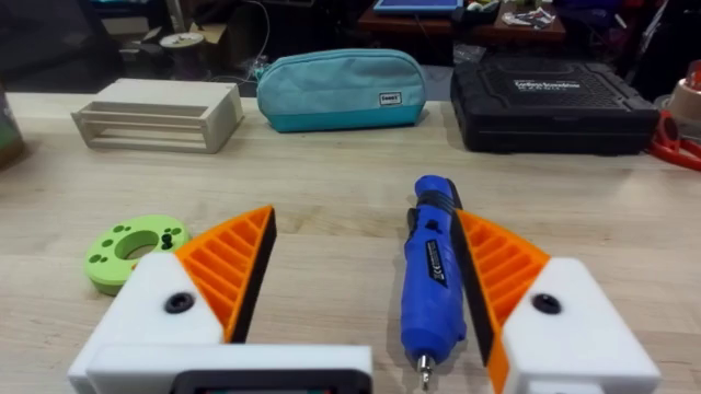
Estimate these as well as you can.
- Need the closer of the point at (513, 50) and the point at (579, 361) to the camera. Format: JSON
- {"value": "point at (579, 361)"}
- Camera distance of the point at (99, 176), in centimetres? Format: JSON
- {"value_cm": 49.2}
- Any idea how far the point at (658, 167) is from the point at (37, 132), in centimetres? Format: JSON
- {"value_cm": 84.1}
